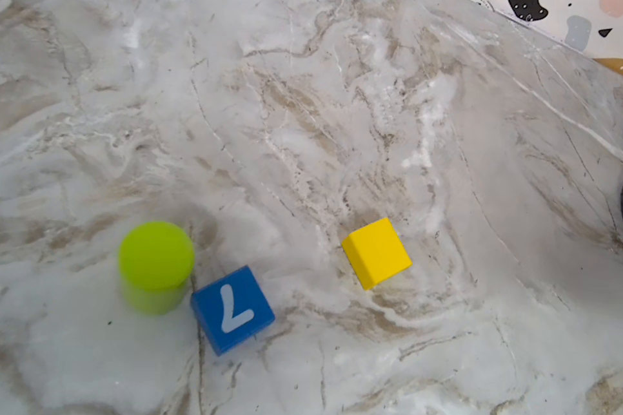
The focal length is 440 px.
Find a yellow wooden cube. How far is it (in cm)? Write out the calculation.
Location: (376, 252)
Edges: (351, 266), (400, 240)
Size in the image = √((400 − 351)² + (266 − 240)²) = 55 px
True size ≈ 3.3 cm
Distance from the camera = focal length × true size ÷ size in the image = 440 × 3.3 ÷ 55 = 26.4 cm
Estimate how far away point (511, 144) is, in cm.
35.4
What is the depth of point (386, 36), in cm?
35.1
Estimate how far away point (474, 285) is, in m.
0.283
